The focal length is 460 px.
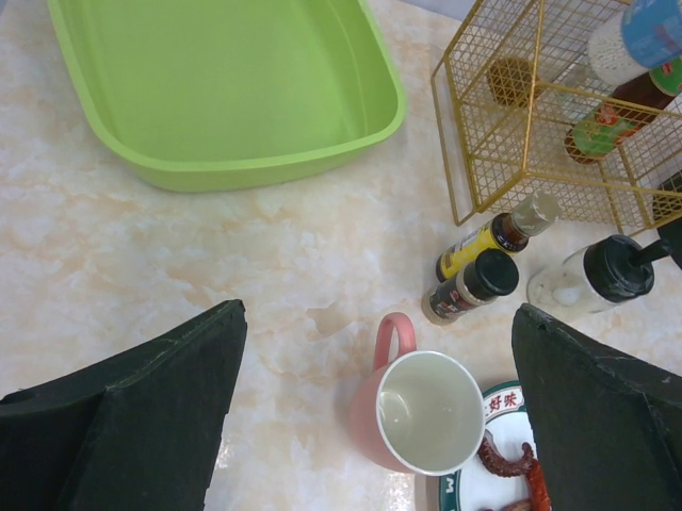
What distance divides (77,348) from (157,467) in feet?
1.011

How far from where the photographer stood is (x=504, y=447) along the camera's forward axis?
1.356ft

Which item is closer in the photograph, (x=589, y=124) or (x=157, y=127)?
(x=157, y=127)

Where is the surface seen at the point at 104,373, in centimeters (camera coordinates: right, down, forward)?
(-4.5, 2.3, 9.2)

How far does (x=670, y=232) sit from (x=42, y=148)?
72.2 cm

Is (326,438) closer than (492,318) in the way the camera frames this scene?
Yes

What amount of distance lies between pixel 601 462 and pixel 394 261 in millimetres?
379

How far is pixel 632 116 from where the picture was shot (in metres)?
0.468

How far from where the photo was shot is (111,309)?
37.4 cm

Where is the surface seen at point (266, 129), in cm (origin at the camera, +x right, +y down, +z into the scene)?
(-7.5, -12.9, 47.5)

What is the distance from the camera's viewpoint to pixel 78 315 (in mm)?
365

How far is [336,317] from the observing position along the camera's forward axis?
0.423m

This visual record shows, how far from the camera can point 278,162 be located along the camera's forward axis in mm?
376

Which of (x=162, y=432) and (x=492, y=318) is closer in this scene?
(x=162, y=432)

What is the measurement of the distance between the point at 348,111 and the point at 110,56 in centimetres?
23.8

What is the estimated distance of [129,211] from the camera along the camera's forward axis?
0.407 meters

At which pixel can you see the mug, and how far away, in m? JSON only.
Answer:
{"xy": [427, 409], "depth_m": 0.367}

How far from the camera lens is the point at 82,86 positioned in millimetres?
350
